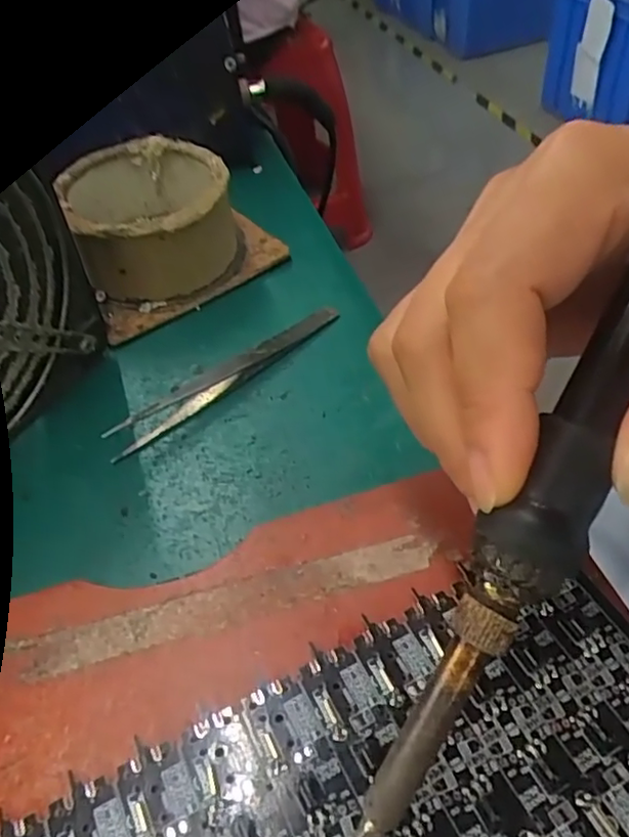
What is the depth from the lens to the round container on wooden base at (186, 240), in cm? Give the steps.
Edge pixels: (107, 336), (289, 250)
Physical size across the line of sight: about 10.6 cm
Size in pixels = sqrt((289 - 107)^2 + (336 - 250)^2) = 201 px
Focal length: about 630 px
Distance = focal length * physical size / size in pixels = 630 * 10.6 / 201 = 33.2 cm
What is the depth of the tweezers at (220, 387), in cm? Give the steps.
Edge pixels: (113, 458), (337, 317)
Physical size across the line of sight: about 11.9 cm
Size in pixels = sqrt((337 - 113)^2 + (458 - 317)^2) = 265 px
Distance = focal length * physical size / size in pixels = 630 * 11.9 / 265 = 28.3 cm
